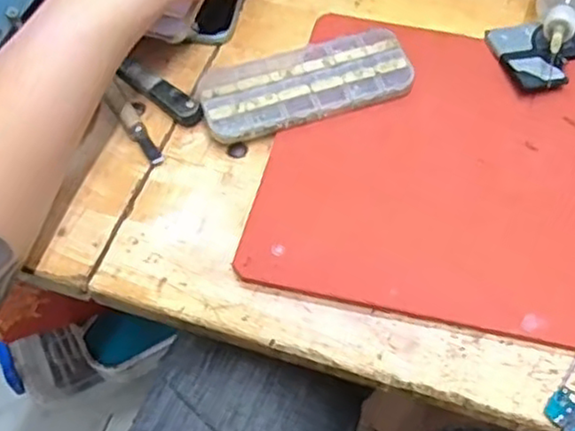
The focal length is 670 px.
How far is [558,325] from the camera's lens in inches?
13.15

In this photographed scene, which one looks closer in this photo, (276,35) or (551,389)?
(551,389)

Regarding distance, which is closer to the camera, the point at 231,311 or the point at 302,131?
the point at 231,311

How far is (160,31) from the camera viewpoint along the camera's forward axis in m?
0.423

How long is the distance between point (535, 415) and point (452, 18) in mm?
270

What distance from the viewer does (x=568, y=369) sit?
1.071 ft

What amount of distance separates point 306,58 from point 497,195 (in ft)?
0.477

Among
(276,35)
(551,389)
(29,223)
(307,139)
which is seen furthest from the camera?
(276,35)

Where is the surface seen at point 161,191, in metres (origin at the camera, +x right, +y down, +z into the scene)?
(-0.071, -0.013, 0.400)

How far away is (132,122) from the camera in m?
0.414

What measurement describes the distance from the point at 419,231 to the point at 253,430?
16.3cm

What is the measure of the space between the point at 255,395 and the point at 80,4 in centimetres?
24.0

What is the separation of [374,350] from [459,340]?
0.145 ft

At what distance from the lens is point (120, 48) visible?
1.217 feet

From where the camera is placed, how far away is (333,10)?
468 mm

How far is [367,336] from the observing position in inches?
13.58

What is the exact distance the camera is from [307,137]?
40.3cm

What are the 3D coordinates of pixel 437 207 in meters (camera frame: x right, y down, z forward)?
(0.086, -0.005, 0.378)

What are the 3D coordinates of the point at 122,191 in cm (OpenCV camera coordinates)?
(-9.4, -1.3, 40.2)

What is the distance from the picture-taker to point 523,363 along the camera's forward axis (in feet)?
1.085

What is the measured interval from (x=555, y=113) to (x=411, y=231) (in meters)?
0.121

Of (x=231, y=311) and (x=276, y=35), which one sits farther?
(x=276, y=35)

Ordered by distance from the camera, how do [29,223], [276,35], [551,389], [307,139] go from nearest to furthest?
[551,389] → [29,223] → [307,139] → [276,35]
